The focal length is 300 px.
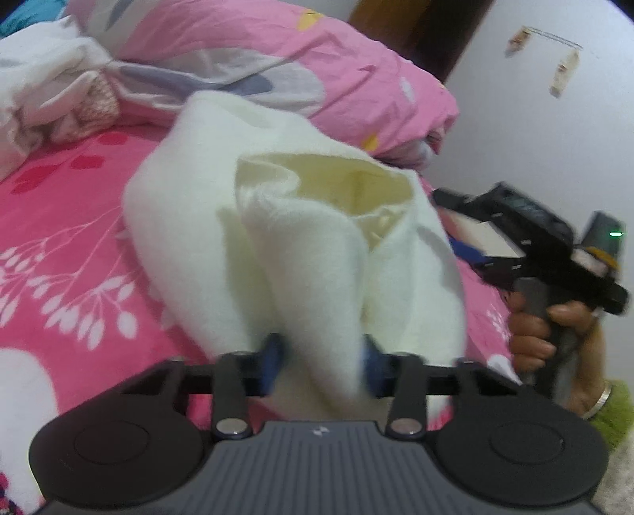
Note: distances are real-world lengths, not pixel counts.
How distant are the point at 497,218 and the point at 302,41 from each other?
0.442 m

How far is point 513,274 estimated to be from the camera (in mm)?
210

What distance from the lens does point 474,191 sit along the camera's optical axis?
1.504 meters

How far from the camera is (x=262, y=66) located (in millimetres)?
361

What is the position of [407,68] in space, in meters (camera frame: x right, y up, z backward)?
(0.259, 0.597, -0.686)

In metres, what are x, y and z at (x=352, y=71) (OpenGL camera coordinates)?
(0.066, 0.399, -0.487)

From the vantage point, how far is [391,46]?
1.964m

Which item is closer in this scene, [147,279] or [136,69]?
[147,279]

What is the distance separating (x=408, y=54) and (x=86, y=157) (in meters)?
2.776

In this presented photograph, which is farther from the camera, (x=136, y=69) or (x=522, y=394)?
(x=136, y=69)

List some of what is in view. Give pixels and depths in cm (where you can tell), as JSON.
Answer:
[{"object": "fluffy cream-white fleece garment", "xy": [301, 222]}, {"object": "rumpled pink quilt", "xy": [317, 60], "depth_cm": 42.6}]

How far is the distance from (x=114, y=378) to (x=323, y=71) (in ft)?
1.730

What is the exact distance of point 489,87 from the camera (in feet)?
4.478

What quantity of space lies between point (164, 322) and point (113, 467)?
0.160 meters

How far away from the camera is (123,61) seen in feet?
1.008

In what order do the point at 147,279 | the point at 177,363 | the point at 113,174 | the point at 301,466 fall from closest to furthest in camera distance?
the point at 301,466 < the point at 177,363 < the point at 147,279 < the point at 113,174

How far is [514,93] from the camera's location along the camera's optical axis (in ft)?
3.985

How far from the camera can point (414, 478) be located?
44mm
